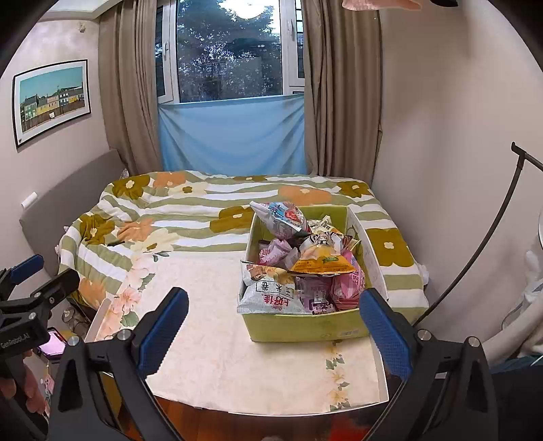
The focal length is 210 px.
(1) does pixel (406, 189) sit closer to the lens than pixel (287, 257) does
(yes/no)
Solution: no
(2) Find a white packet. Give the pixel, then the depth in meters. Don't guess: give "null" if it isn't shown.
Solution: (271, 299), 0.307 m
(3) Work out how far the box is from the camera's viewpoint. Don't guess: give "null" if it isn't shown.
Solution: roughly 0.315 m
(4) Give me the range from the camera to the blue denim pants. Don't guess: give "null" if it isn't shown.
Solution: null
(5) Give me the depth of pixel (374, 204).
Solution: roughly 1.105 m
